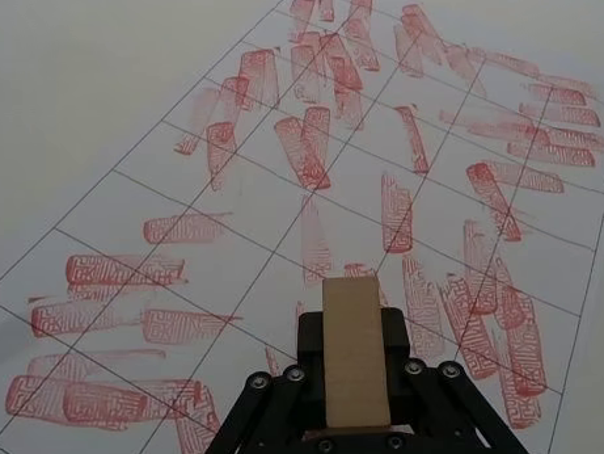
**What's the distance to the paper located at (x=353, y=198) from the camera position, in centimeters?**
20.8 cm

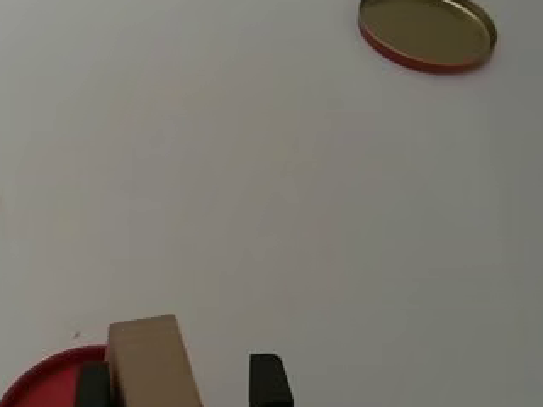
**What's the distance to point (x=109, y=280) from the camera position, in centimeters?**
22.8 cm

